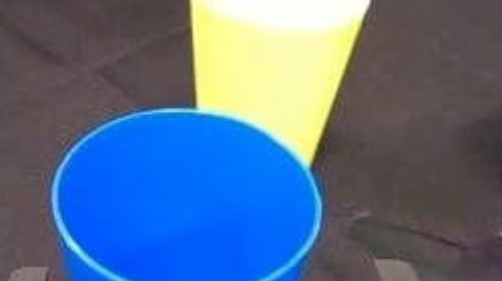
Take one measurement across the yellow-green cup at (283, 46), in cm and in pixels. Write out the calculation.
Real size ≈ 5.5 cm
Opposite edges: (190, 13), (344, 68)
Size in the image = √((344 - 190)² + (68 - 13)²) = 164 px
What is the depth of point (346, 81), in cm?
37.2
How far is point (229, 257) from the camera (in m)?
0.231
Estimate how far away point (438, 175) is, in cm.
31.9
